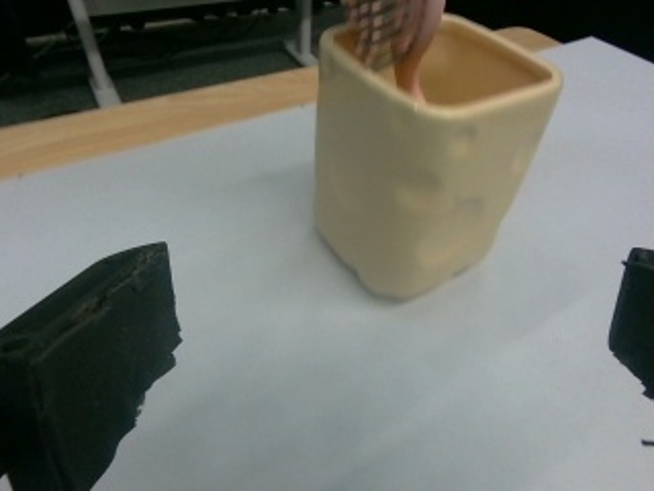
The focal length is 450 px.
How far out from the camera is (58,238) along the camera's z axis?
9.83 inches

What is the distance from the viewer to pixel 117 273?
7.6 centimetres

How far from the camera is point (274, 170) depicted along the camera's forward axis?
0.302 metres

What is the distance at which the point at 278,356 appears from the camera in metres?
0.206

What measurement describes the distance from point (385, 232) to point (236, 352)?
88 mm

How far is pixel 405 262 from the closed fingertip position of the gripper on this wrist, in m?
0.092

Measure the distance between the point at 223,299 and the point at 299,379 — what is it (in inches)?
2.29

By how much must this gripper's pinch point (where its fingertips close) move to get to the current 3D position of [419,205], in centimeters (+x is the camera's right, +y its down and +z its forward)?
(2.2, -2.4, 6.4)

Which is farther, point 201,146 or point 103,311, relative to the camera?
point 201,146

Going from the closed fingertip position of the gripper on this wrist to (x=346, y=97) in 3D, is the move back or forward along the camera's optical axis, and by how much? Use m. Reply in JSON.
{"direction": "forward", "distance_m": 0.064}

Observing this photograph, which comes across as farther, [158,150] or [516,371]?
[158,150]

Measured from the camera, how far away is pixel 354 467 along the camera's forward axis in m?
0.174

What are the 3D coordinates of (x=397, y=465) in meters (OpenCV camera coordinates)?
(0.028, 0.088, 0.175)

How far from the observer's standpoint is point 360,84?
165 millimetres

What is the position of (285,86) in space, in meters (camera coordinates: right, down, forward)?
(-0.039, -0.149, 0.421)

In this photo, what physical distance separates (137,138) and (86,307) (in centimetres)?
31.8

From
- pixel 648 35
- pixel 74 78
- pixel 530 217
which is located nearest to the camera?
pixel 530 217

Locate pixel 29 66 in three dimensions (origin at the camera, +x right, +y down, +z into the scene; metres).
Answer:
(-0.867, -0.523, 1.338)

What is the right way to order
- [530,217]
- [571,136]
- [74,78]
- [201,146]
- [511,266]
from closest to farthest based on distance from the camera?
[511,266], [530,217], [201,146], [571,136], [74,78]

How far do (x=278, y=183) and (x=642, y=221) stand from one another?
246 millimetres

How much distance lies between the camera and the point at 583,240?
0.271 meters

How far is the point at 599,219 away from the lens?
0.940ft

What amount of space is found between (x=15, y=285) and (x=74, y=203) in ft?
0.203

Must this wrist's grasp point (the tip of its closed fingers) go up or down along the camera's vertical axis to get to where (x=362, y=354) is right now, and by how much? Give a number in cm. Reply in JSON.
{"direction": "down", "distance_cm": 4.4}

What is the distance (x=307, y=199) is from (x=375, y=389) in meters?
0.132

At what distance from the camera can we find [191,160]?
305 millimetres
